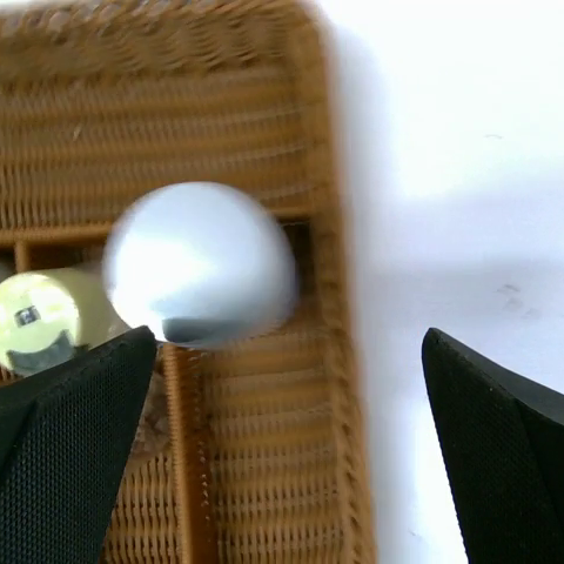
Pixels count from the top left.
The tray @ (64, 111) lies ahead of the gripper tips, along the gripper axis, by two hundred nine millimetres.
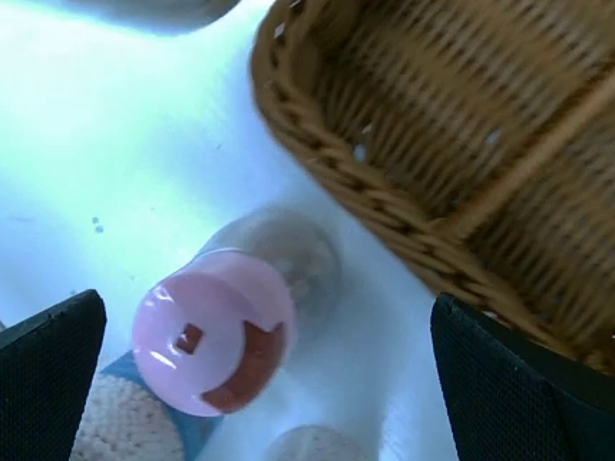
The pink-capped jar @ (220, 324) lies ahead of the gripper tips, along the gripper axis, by six millimetres.
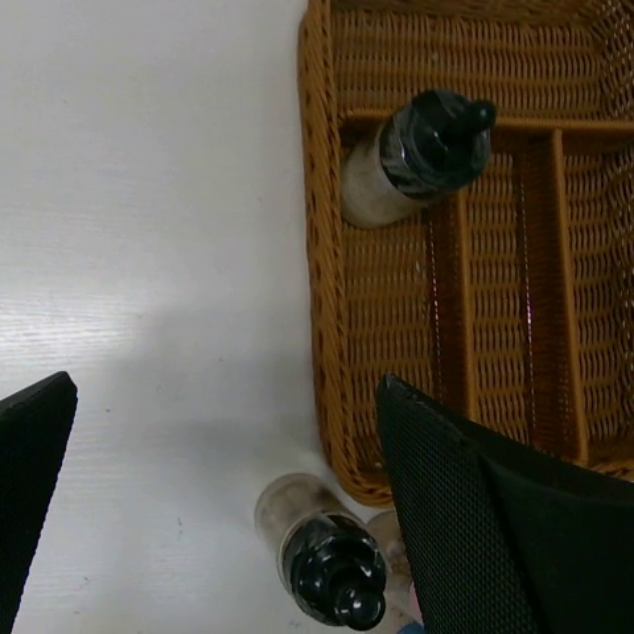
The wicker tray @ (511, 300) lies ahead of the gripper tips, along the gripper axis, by two hundred seven millimetres.
